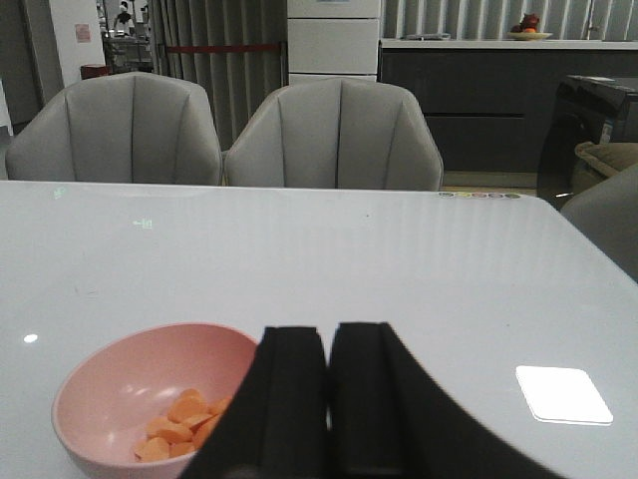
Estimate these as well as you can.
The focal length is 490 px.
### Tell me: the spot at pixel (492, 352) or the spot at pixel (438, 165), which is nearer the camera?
spot at pixel (492, 352)

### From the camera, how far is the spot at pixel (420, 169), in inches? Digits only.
41.0

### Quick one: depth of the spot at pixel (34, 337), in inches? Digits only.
18.3

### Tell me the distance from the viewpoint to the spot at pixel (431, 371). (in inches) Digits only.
16.6

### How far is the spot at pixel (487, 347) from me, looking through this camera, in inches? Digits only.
17.9

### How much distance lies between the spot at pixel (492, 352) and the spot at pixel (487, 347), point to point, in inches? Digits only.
0.3

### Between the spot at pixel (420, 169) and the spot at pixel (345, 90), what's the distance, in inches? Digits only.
11.1

